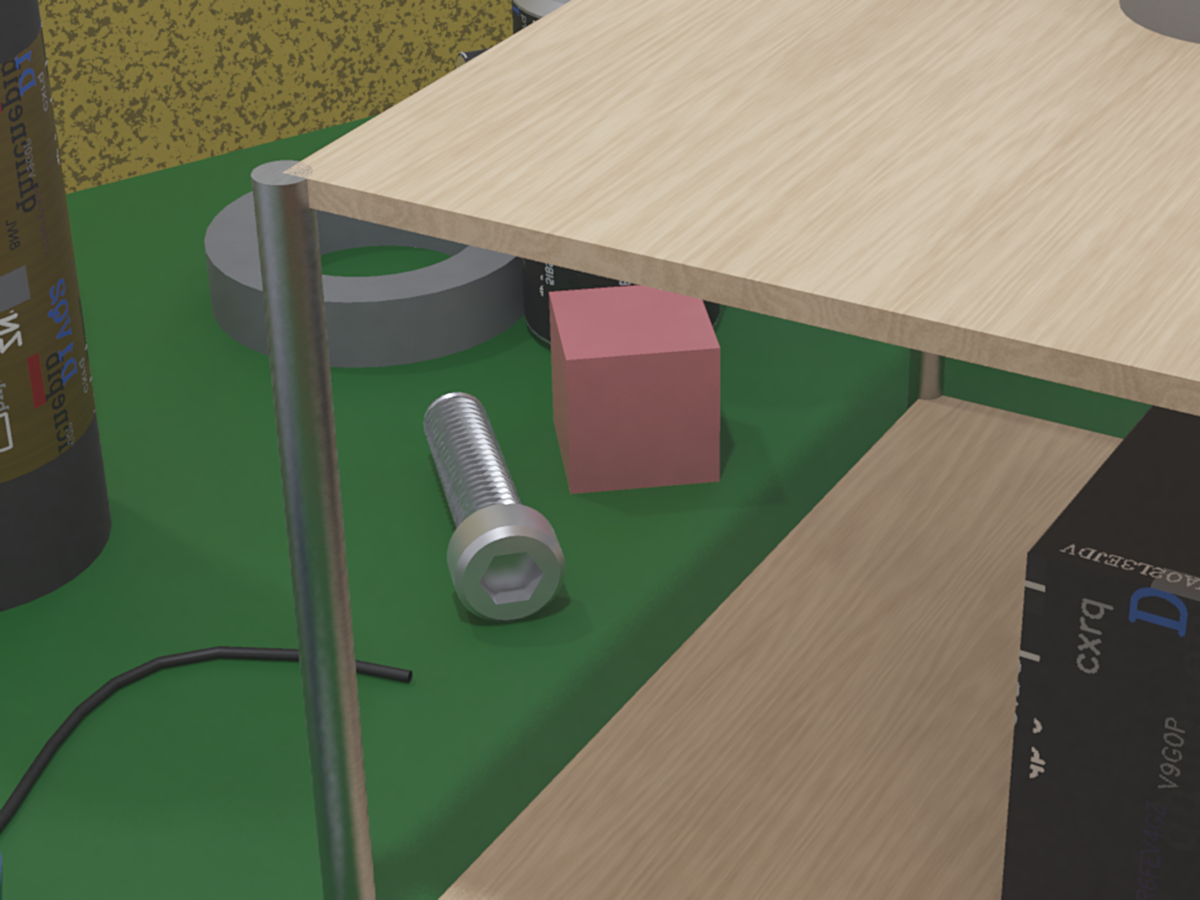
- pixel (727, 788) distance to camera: 24 inches.
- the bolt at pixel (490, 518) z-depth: 26 inches.
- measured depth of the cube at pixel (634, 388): 29 inches.
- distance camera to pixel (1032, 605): 21 inches.
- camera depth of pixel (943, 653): 26 inches.
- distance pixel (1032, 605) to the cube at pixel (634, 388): 9 inches.
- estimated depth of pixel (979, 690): 25 inches.
